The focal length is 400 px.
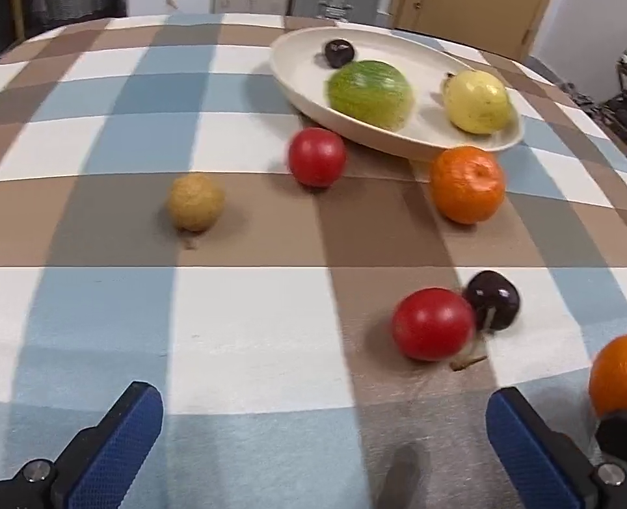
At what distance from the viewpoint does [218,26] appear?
0.358 m

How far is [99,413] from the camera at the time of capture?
0.117 metres

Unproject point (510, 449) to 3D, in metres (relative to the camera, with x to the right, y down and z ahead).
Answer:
(0.053, 0.052, 0.089)

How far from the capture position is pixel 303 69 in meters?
0.295

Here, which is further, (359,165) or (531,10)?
(531,10)

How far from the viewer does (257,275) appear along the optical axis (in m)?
0.168

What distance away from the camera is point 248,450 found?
4.73 inches

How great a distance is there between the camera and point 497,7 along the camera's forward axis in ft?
5.850

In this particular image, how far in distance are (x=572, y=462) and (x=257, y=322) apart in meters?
0.119

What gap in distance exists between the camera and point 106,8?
1.272 metres

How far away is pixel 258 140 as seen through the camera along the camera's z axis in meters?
0.231

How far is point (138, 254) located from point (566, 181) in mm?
308

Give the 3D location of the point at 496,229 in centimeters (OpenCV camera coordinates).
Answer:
(10.6, -1.5, 21.5)

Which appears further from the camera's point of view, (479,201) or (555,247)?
(555,247)

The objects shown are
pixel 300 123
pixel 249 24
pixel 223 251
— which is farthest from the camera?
pixel 249 24

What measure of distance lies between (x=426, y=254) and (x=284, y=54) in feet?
0.634

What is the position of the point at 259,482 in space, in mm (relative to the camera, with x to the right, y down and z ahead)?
(-18, 74, 114)

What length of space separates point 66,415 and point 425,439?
13.0 centimetres

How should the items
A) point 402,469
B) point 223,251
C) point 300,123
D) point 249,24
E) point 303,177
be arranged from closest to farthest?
point 402,469, point 223,251, point 303,177, point 300,123, point 249,24

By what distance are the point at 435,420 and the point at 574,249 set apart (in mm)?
162

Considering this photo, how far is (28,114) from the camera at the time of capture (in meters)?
0.225

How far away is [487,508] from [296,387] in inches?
3.39

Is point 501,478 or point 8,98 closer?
point 501,478
